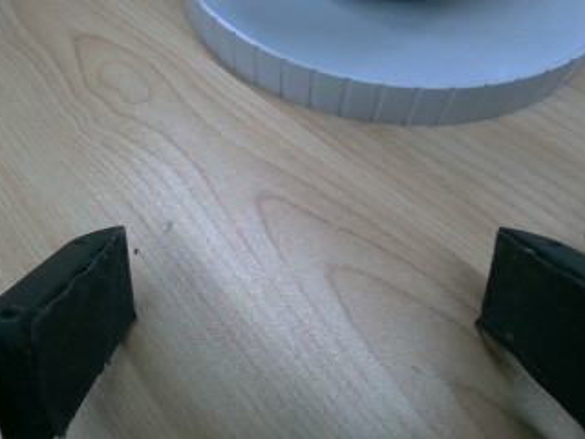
**Question:** Under 80 mm from the camera, the surface at [474, 26]? Yes or no?
**Answer:** no

**Question:** Quick sanity check: the surface at [372, 41] more than 60 mm out from the camera? Yes or no?
**Answer:** yes

**Question:** At what distance from the camera does the surface at [222, 288] appear? Give it in millimetres. Answer in a sentence.
**Answer:** The depth is 100 mm.

**Question:** How far does the surface at [479, 392] lie from the point of view of this shot? Give it in millimetres. Tell me briefly.
**Answer:** Depth: 91 mm.

**Question:** Please estimate how far the surface at [479, 392] lies from the surface at [287, 160]. Give it in millimetres. Tell me briefly.
**Answer:** Just about 77 mm.

**Question:** What's the depth of the surface at [340, 105] in this frame? Give it in millimetres. Tell me briefly.
**Answer:** Around 124 mm.

